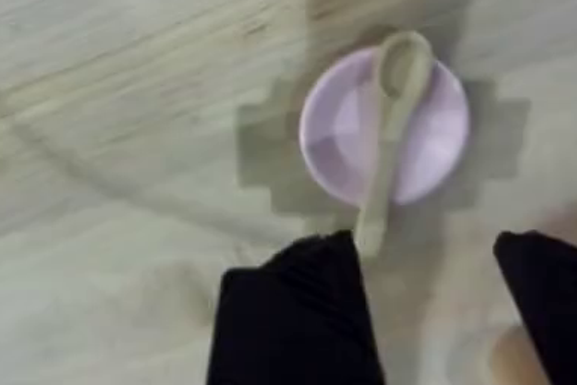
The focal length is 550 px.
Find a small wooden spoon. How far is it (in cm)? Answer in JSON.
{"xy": [404, 58], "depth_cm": 24.0}
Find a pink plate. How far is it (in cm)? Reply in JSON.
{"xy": [340, 117], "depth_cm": 25.9}
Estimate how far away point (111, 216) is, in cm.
27.7
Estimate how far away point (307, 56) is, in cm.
24.9
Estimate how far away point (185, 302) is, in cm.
30.4
